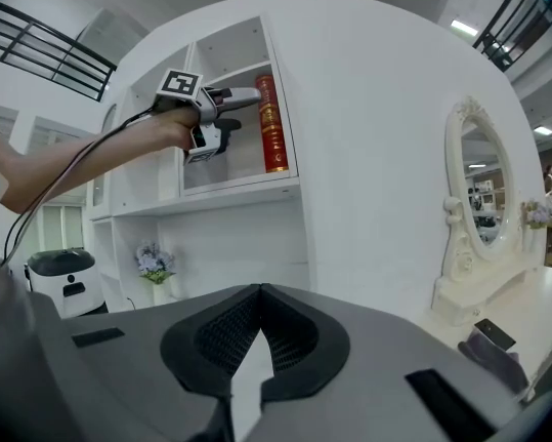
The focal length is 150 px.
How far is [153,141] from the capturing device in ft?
0.607

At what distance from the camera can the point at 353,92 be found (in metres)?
0.255

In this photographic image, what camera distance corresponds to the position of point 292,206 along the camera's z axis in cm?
51.5

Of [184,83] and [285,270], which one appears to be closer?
[184,83]

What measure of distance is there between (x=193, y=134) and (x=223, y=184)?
0.117m

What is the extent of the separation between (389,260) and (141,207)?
63.7 cm

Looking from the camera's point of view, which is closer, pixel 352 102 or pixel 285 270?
pixel 352 102

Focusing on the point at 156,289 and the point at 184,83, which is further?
the point at 156,289

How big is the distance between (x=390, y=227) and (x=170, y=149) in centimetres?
87.9

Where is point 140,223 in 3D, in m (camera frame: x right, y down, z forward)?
(-0.587, 0.022, 0.540)

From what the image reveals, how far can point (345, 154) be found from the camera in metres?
0.264

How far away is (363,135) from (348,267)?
25.4cm

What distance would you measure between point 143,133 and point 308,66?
383mm

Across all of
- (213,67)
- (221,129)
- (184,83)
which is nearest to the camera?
(184,83)

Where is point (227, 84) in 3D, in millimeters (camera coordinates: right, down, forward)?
(-128, -369, 316)

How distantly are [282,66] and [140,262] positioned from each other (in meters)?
0.736

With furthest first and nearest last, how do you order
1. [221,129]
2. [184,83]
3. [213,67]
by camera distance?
[213,67] > [221,129] > [184,83]

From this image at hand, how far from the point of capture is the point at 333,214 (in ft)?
0.899

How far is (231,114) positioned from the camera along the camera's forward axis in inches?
17.59

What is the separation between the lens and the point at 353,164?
0.863 feet

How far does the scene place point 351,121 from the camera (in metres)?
0.258

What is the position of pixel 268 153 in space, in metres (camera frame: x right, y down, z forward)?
(-0.014, -0.141, 0.304)

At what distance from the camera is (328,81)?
0.849 ft
